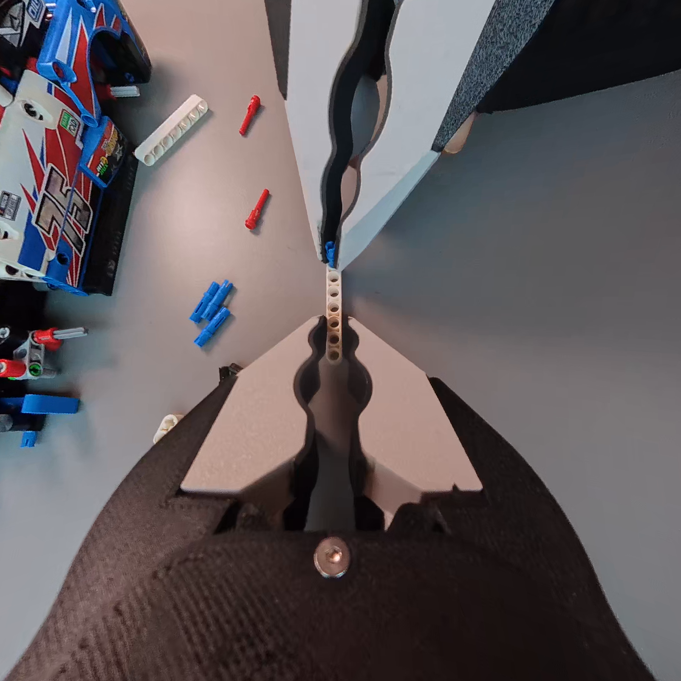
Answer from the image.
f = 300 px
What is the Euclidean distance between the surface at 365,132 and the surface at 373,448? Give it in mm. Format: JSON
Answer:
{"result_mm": 157}
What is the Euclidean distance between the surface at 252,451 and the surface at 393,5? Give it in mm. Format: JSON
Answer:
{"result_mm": 156}
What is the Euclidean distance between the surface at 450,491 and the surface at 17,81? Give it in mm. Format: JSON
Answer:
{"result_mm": 249}
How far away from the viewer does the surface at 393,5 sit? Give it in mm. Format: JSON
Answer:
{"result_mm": 112}
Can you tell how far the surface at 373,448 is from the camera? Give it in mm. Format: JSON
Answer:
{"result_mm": 73}
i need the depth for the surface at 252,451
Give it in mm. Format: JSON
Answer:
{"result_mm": 71}
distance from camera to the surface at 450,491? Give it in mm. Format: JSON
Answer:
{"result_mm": 64}
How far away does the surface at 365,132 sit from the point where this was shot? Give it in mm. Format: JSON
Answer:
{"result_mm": 158}
